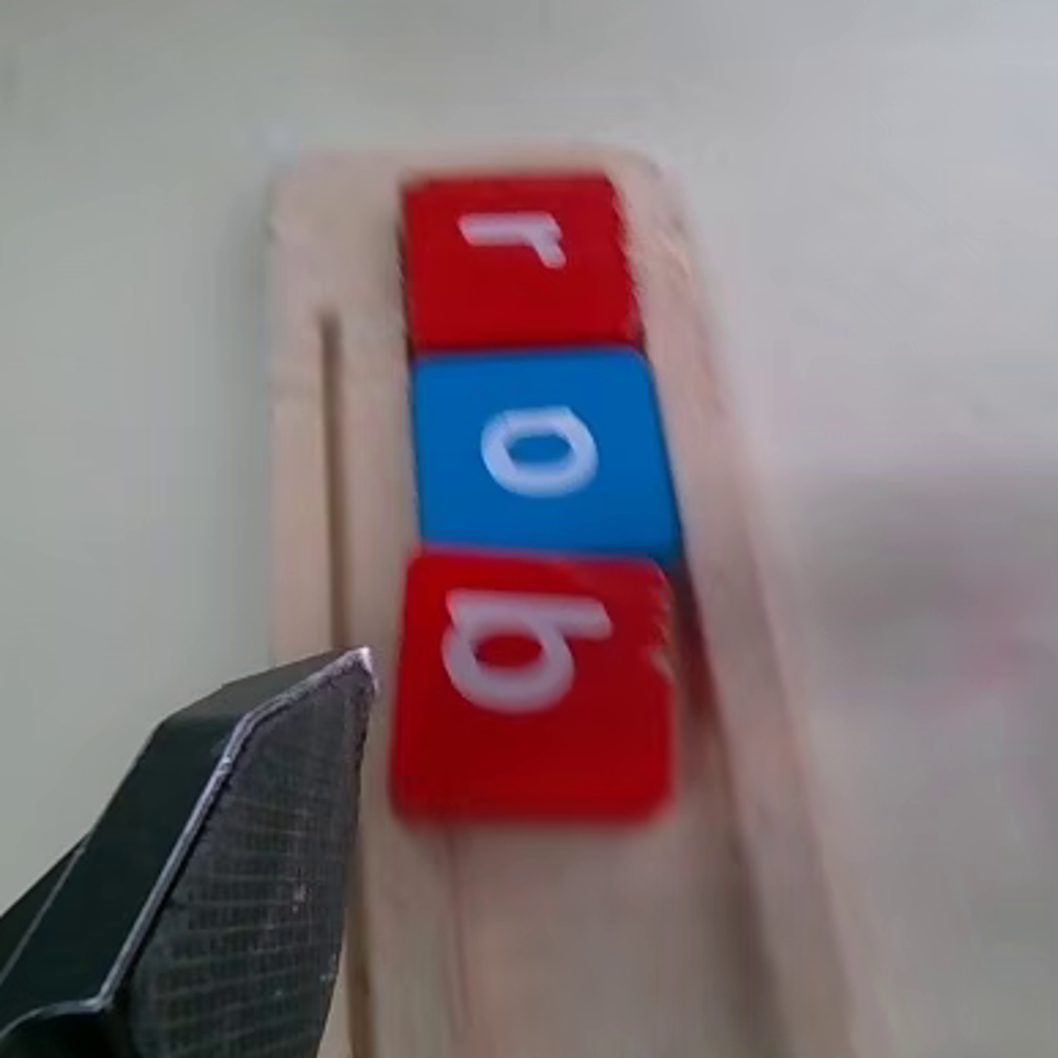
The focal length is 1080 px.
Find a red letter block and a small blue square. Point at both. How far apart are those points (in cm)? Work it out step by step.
Red letter block: pixel (534, 673), depth ≈ 12.1 cm
Small blue square: pixel (542, 446), depth ≈ 13.8 cm
Gap in the image plane ≈ 2.9 cm
Depth gap = 13.8 - 12.1 = 1.7 cm
Total distance = sqrt(gap in the image plane^2 + depth gap^2) = sqrt(2.9^2 + 1.7^2) = 3.4 cm
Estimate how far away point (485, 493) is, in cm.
13.4
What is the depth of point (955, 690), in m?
0.132
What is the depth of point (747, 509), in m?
0.143
